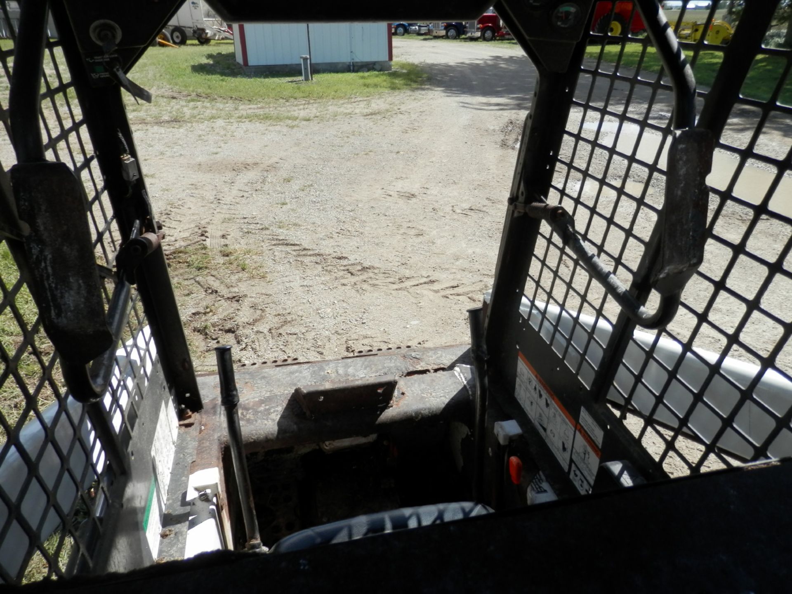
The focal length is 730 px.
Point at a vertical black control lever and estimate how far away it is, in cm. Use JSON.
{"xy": [237, 446], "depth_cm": 147.1}
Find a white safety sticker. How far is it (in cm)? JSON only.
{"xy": [161, 473], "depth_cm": 145.6}
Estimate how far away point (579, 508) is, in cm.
80.3
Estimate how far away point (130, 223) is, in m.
1.375
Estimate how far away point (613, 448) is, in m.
1.318
